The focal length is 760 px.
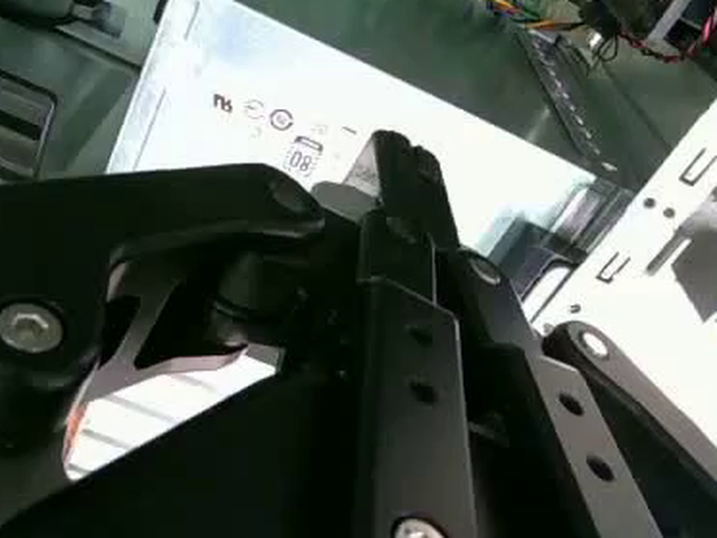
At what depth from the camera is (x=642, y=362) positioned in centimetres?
47.5

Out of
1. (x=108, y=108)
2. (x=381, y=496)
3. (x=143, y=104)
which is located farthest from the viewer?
(x=108, y=108)

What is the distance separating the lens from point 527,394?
9.3 cm

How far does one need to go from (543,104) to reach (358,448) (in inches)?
8.29

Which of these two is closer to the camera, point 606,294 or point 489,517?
point 489,517

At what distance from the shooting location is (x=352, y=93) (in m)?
0.211

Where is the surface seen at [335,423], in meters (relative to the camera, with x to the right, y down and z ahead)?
(-0.003, 0.017, 0.085)

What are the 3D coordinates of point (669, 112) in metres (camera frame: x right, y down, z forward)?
(0.096, -0.049, 0.234)

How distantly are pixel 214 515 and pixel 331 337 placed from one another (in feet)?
0.125

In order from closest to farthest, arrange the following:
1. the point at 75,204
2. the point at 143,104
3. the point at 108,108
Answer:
the point at 75,204 < the point at 143,104 < the point at 108,108

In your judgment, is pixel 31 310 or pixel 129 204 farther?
pixel 129 204

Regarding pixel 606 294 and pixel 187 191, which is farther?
pixel 606 294

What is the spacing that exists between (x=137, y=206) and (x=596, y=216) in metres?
0.166

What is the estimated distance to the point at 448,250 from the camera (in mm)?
124

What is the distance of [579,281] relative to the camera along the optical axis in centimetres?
22.8

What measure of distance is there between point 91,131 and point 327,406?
0.795ft

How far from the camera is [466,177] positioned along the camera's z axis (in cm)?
22.5

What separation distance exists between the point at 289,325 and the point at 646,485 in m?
0.054

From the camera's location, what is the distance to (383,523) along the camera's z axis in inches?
2.53

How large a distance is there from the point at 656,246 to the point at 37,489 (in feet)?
0.630

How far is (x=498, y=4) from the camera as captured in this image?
0.267 m

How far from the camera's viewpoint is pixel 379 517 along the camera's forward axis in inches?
2.54

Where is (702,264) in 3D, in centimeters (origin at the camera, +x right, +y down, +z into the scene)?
(18.6, -0.3, 41.5)
